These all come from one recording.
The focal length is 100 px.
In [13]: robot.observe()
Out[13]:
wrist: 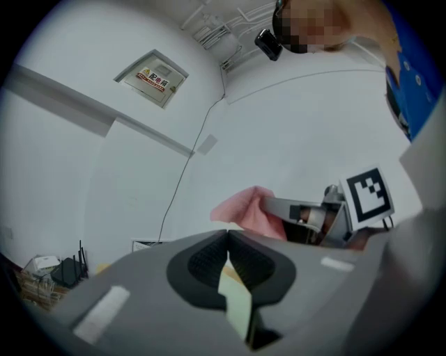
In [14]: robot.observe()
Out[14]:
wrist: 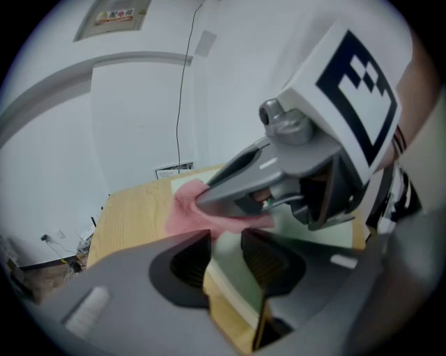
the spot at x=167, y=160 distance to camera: 691 millimeters
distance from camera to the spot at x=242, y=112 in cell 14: 464 millimeters
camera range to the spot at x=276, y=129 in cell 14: 80 millimeters
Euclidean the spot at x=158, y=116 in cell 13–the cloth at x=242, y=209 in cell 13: 867 millimeters
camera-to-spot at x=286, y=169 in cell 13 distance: 488 millimeters
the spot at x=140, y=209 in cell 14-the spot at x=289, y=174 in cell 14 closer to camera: The spot at x=289, y=174 in cell 14
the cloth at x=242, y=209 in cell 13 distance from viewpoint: 177 millimeters
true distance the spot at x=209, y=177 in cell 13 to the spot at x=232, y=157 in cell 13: 245 millimeters
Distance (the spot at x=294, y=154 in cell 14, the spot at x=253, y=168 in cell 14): 37 millimeters
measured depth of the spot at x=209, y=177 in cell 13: 838 millimeters
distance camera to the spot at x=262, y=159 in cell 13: 590 millimeters
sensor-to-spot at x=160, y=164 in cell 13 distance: 722 millimeters
